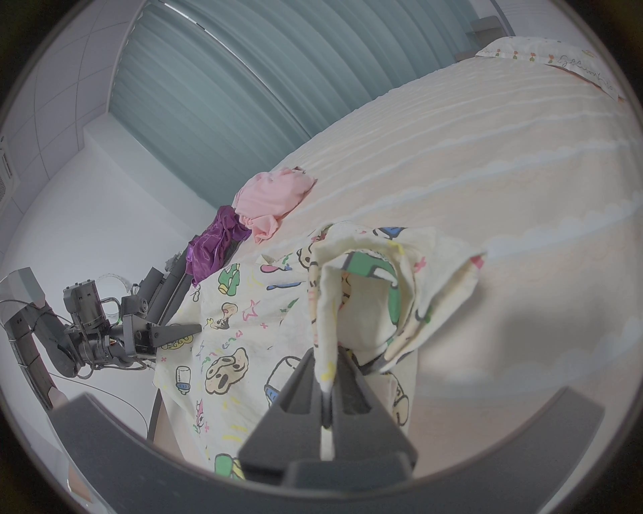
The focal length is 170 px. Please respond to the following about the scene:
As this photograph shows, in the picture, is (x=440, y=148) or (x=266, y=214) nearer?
(x=440, y=148)

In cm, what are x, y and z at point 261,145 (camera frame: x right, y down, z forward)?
(-54.9, -102.6, 136.2)

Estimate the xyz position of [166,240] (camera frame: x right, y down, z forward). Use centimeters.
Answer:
(-193.5, -21.4, 171.0)

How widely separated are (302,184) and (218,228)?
0.890ft

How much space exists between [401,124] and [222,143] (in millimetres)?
1790

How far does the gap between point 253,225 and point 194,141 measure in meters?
1.943

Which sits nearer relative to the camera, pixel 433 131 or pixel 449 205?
pixel 449 205

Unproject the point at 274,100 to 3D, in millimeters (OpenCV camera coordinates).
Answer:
(-362, -1225, 1037)

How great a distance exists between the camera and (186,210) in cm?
180.8

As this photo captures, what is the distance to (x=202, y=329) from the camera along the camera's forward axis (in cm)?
18.9

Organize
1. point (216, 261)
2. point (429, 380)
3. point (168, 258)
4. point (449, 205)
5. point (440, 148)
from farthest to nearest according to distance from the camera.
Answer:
point (168, 258) → point (216, 261) → point (440, 148) → point (449, 205) → point (429, 380)

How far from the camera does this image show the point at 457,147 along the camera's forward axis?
0.143 metres

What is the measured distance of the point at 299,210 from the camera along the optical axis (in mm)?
316

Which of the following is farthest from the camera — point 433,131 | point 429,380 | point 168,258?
point 168,258

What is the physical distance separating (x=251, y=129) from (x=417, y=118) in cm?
154.0

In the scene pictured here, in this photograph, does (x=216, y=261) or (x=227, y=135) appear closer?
(x=216, y=261)

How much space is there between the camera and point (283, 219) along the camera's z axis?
13.46 inches

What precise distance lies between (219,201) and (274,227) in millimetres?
2164

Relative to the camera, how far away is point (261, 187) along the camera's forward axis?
0.344 meters

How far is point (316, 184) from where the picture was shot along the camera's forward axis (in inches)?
13.55

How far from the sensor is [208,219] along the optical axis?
2.017m

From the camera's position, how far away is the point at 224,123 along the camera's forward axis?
3.957 ft

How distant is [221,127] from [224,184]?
2.216 ft
